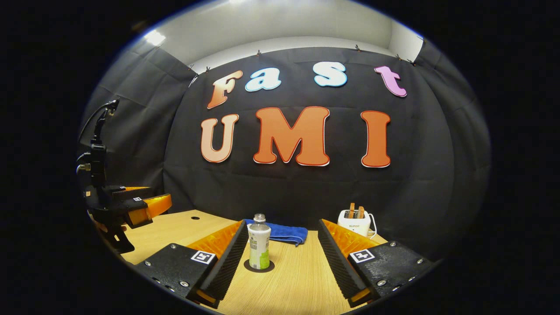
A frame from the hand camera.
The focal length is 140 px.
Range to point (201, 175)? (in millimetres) That's 763 millimetres.
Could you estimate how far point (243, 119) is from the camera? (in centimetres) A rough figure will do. I'd say 72 centimetres.
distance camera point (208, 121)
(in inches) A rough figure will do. It's roughly 31 inches from the lens.
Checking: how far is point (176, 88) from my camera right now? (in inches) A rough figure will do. I'd estimate 34 inches.
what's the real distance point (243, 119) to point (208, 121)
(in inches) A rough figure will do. They're about 11 inches apart.
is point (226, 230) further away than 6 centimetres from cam Yes.
